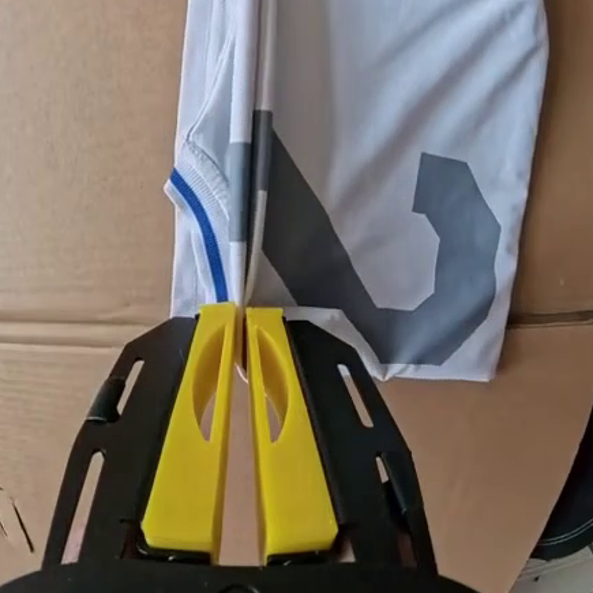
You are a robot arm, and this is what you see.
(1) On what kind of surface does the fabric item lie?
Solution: On brown cardboard.
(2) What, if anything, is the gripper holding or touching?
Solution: The gripper is pinching the edge of a folded white garment with grey and blue markings.
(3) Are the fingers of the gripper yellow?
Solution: Yes, the gripper's fingers are yellow.
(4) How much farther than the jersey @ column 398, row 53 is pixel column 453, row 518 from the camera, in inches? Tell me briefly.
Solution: Something like 5.7in.
